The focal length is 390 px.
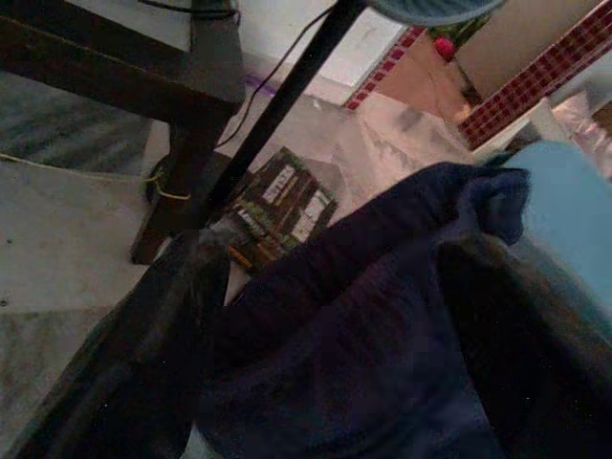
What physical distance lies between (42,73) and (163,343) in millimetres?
462

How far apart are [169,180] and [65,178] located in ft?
1.15

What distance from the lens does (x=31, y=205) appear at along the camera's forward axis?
0.72 m

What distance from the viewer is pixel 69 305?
0.67m

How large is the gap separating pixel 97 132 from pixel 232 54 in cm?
51.1

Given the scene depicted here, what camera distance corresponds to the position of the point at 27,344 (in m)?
0.61

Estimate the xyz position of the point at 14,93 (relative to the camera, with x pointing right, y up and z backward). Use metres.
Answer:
(-0.623, 0.287, -0.814)

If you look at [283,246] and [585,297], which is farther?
[283,246]

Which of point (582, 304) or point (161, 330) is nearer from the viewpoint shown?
point (161, 330)

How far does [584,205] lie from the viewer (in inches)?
15.48

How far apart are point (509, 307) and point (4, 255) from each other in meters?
0.81

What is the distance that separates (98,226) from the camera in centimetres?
76.9

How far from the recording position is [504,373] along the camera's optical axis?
0.07m

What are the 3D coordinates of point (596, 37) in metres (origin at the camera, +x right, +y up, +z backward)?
(1.254, 0.830, -1.670)

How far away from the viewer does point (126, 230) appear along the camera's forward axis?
79.6 cm

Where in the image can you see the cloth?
(363, 315)

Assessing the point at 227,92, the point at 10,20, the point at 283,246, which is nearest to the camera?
the point at 10,20

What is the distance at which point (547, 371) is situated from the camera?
2.44 inches
